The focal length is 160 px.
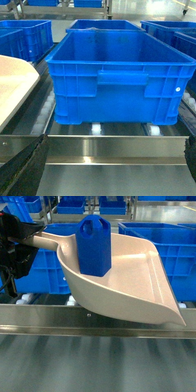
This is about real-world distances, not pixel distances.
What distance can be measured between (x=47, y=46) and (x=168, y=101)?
0.851 meters

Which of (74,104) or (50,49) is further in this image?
(50,49)

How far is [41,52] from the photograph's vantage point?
2.996 ft

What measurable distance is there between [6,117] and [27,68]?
111 millimetres

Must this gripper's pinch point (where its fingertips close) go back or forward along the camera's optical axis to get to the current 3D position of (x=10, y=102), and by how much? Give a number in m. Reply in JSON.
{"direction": "forward", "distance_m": 0.126}

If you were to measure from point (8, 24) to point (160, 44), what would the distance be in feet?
3.218

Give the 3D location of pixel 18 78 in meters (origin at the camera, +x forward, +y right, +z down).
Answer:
(0.288, -0.142, -0.034)

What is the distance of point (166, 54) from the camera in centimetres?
48.8

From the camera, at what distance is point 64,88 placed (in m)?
0.365

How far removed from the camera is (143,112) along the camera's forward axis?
0.405 m

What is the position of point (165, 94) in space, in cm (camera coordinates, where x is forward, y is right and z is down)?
(37.8, 15.5, -0.8)

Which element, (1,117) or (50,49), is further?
(50,49)

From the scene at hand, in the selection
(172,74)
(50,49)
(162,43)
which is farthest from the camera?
(50,49)

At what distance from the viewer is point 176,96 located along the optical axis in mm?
385

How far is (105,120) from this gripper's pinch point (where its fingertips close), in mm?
317

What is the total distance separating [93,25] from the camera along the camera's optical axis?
1.096 metres

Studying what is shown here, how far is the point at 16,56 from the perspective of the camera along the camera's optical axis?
0.704 meters

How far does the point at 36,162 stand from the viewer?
0.082 m

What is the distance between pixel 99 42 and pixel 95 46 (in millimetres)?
24

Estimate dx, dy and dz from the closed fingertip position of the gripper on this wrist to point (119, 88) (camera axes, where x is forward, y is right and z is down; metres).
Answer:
(0.262, 0.039, -0.045)

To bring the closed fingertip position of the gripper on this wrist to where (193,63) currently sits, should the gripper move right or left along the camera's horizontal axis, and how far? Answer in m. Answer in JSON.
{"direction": "right", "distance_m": 0.192}

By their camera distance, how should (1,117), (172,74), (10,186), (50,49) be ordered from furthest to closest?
(50,49), (172,74), (1,117), (10,186)

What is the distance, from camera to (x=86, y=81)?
1.158ft

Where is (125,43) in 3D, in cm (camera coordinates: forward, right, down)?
(73.1, 12.1, -24.1)

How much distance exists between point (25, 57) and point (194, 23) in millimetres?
1002

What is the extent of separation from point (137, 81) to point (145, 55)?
0.374 meters

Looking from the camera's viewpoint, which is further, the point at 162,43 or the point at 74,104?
the point at 162,43
